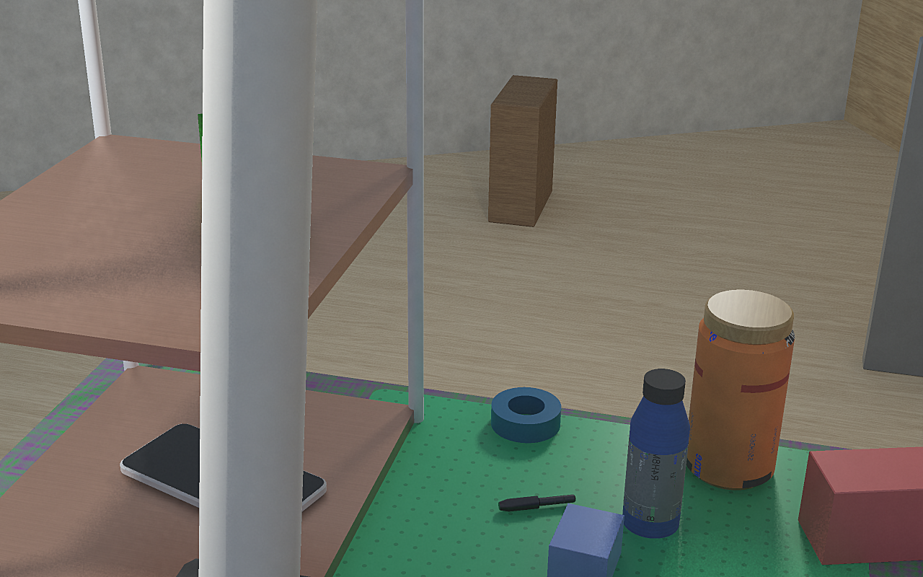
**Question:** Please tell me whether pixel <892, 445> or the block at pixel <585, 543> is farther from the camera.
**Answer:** pixel <892, 445>

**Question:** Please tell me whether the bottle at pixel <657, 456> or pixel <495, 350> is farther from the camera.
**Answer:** pixel <495, 350>

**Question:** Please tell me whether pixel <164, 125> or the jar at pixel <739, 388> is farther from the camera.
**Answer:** pixel <164, 125>

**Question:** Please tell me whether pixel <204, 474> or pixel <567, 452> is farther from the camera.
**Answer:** pixel <567, 452>

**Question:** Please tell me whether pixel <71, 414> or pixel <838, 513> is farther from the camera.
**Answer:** pixel <71, 414>

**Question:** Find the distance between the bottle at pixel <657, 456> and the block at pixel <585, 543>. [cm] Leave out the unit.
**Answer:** 8.5

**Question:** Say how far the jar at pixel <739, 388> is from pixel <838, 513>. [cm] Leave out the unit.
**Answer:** 11.8

